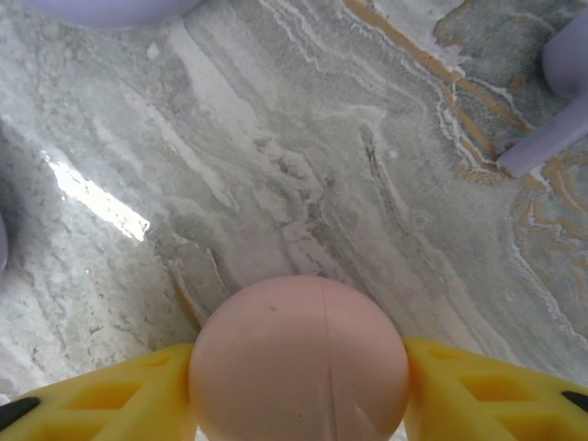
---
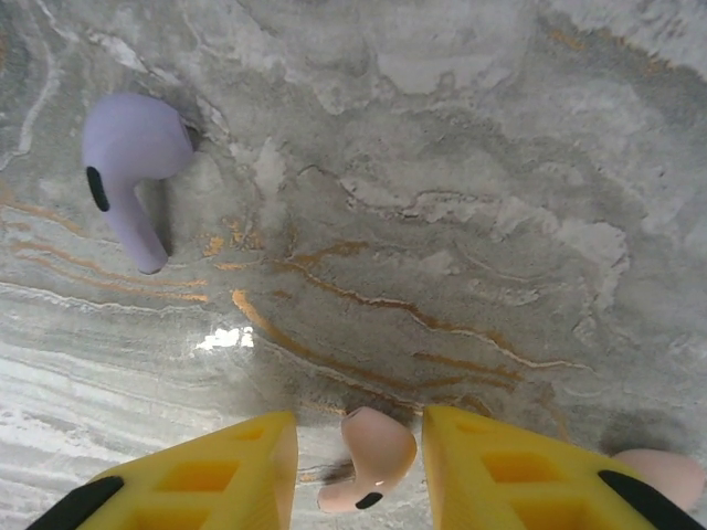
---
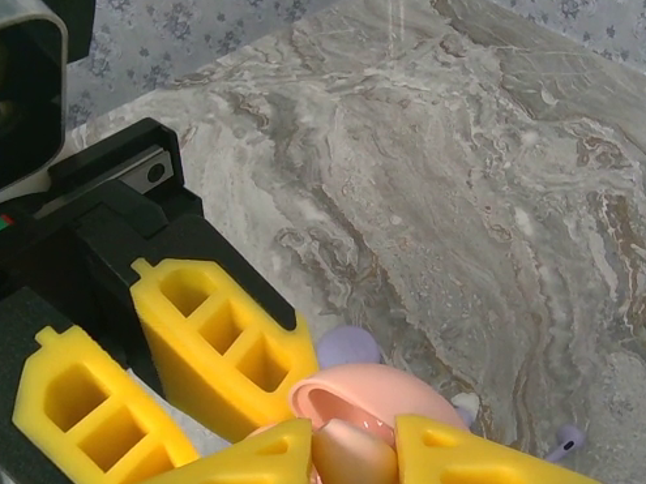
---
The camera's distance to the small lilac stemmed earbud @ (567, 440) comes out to three hundred twenty-three millimetres.
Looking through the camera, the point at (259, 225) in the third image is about four hundred eighty-eight millimetres away.
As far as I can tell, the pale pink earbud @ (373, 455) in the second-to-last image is eighty-nine millimetres from the camera.
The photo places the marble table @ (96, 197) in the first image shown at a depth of seventy-nine millimetres.
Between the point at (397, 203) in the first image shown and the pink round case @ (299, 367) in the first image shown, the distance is forty-one millimetres.
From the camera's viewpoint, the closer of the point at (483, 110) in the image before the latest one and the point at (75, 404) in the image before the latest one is the point at (483, 110) in the image before the latest one.
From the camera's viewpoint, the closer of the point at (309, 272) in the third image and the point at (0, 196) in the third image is the point at (0, 196) in the third image.
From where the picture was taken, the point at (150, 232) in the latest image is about one hundred twenty-three millimetres away.
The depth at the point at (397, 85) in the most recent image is five hundred eighty-eight millimetres.
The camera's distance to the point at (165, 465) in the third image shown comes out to one hundred one millimetres.
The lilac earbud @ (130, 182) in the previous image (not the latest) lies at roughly seventy-three millimetres from the camera.
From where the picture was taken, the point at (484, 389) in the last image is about three hundred sixty-three millimetres away.
